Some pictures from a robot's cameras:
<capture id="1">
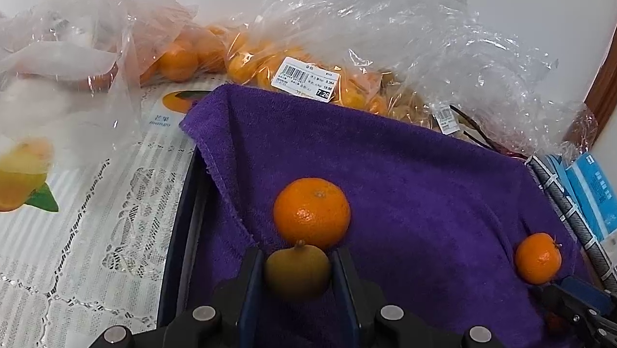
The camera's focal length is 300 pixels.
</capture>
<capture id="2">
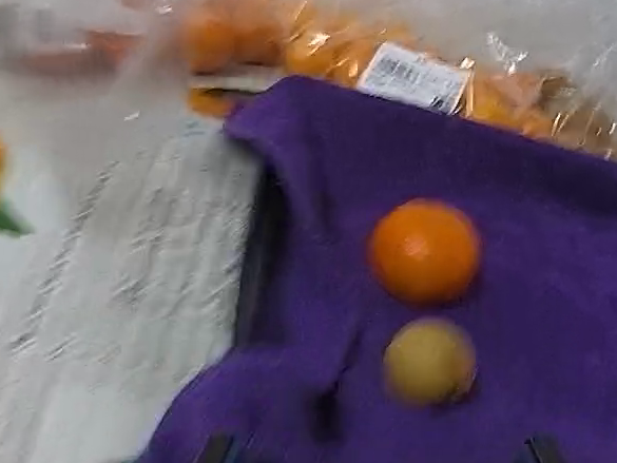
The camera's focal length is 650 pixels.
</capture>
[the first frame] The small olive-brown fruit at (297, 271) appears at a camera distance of 4.2 inches.
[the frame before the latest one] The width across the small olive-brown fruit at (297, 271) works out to 1.0 inches.
